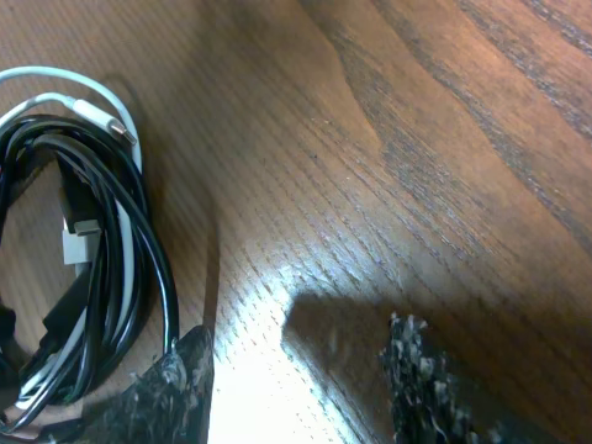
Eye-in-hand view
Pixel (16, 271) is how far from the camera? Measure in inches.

7 in

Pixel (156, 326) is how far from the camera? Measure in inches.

5 in

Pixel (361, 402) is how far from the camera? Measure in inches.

4 in

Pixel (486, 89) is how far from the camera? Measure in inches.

4 in

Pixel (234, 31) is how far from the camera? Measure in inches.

5 in

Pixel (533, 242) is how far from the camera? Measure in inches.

3 in

